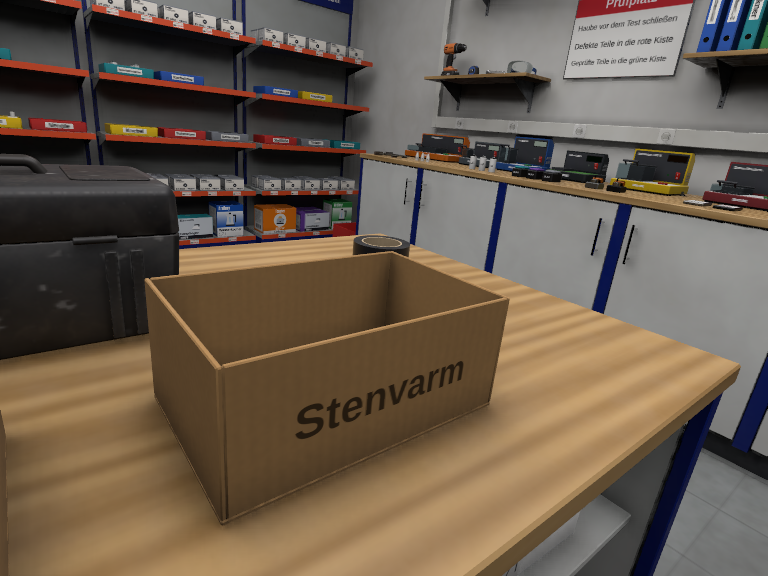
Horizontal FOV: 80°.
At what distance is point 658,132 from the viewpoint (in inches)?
90.98

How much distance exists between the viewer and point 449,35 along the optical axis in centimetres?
331.6

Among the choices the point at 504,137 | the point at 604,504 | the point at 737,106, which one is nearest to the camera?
the point at 604,504

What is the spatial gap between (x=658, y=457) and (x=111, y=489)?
0.74m

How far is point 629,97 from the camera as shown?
2437 millimetres

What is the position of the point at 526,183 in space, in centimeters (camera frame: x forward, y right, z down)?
(217.0, 68.0, -49.9)

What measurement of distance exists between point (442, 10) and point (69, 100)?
265.8 cm

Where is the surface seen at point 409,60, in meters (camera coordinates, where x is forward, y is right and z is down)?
(3.683, 0.206, -1.842)

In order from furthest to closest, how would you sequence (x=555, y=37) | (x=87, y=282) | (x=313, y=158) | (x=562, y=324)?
(x=313, y=158) > (x=555, y=37) > (x=562, y=324) > (x=87, y=282)

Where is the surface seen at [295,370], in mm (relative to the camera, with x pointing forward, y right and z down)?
(302, -59, 55)

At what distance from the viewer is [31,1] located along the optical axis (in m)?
2.58

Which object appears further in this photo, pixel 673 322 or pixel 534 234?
pixel 534 234

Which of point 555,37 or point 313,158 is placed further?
point 313,158

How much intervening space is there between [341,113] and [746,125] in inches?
123.40

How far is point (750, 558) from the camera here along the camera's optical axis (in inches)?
51.31

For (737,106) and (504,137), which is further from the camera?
(504,137)

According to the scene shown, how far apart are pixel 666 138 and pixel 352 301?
2.38m

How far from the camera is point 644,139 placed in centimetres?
236.6

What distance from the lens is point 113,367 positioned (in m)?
0.48

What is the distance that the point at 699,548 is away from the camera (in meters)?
1.32

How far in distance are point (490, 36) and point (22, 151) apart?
10.371 ft

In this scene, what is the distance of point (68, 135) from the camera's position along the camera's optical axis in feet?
9.07

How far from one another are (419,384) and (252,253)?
0.64 meters
